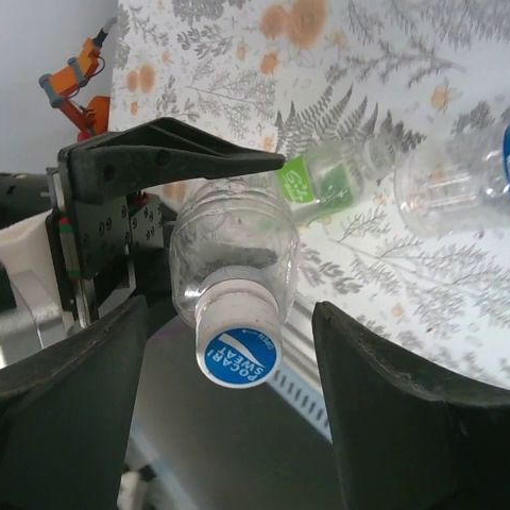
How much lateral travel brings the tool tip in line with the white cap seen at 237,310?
right by 0.3 cm
